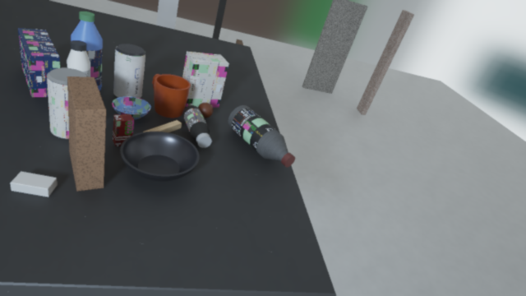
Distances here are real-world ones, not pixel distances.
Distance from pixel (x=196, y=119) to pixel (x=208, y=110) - 8.3 centimetres
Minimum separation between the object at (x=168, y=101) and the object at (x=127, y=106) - 1.6 centimetres
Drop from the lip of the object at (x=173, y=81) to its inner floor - 7.6 centimetres
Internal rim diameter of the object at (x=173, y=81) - 7.5 centimetres
